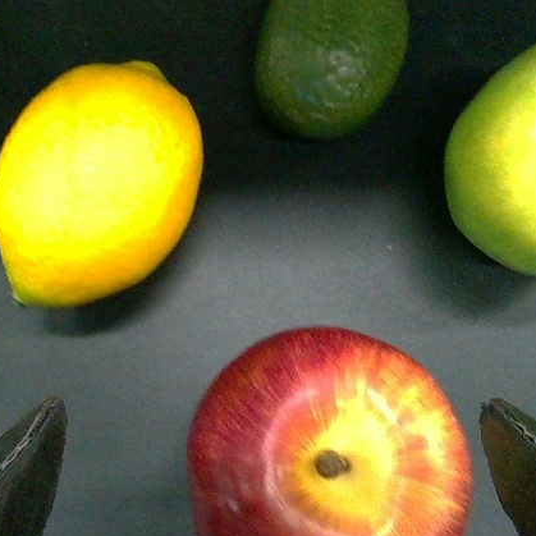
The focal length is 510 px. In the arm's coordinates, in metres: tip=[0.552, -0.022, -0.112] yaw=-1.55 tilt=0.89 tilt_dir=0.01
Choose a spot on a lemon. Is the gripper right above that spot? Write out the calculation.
Lemon: pixel (97, 182)
Spot straight below the gripper: (256, 432)
Offset right in the image ≈ -0.048 m
Offset up in the image ≈ 0.072 m
Image right, in the arm's axes = (cos(yaw), sin(yaw)) = (cos(-1.55), sin(-1.55)) = (0.021, -1.000)
Image up, in the arm's axes = (-sin(yaw), cos(yaw)) = (1.000, 0.021)
Move = offset right · image right + offset up · image up = -0.048 · (0.021, -1.000) + 0.072 · (1.000, 0.021) = (0.071, 0.050) m
Goal = tip + move = (0.552, -0.022) + (0.071, 0.050) = (0.623, 0.028) m
Length of the move = √(0.071² + 0.050²) = 0.087 m
Lined up (within 0.02 m)? 0.087 ≥ 0.02, so no
